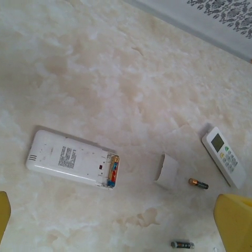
**Question:** Of point <198, 85> and point <39, 134>, which is a longer way from the camera?
**Answer:** Point <198, 85>.

**Question:** If I'm looking through this camera, how far away is point <100, 54>? No need to be exact.
**Answer:** 37 cm.

**Question:** how much deeper in the frame is point <143, 66> than point <14, 134>
No need to be exact.
**Answer:** 16 cm.

**Question:** Give me the depth of the remote control at <69, 164>. No need to be exact.
**Answer:** 26 cm.

